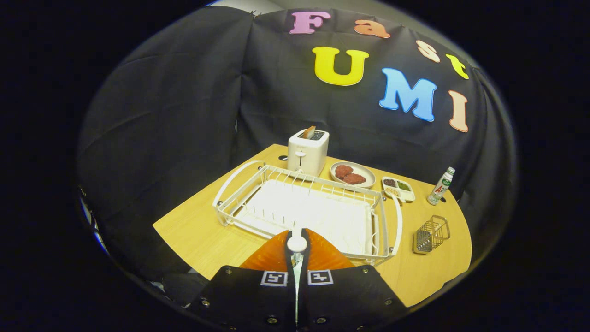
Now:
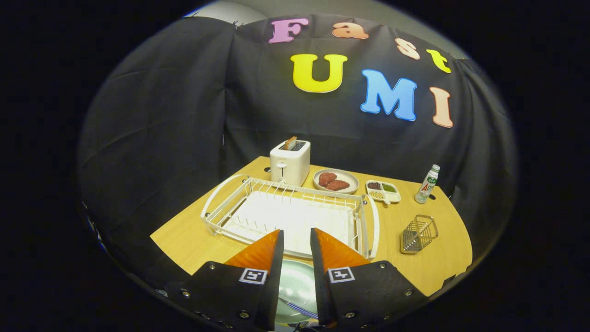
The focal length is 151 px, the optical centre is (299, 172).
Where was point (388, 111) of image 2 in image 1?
[406, 109]
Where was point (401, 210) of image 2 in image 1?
[414, 209]
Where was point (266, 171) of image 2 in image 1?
[280, 159]
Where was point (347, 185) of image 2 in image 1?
[364, 180]
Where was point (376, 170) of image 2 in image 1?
[392, 167]
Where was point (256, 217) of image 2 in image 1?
[271, 207]
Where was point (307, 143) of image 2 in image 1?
[326, 133]
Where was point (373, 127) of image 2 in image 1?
[391, 124]
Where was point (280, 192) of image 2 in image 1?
[298, 183]
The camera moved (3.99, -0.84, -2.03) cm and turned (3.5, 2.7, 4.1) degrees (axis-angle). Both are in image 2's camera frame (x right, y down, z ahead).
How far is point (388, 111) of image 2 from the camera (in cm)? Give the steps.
Match in image 1: (406, 109)
Lens distortion: too large to triangulate
Estimated depth ≈ 67.6 cm
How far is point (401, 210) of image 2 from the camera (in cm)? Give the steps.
Match in image 1: (414, 209)
Lens distortion: too large to triangulate
Estimated depth ≈ 46.2 cm
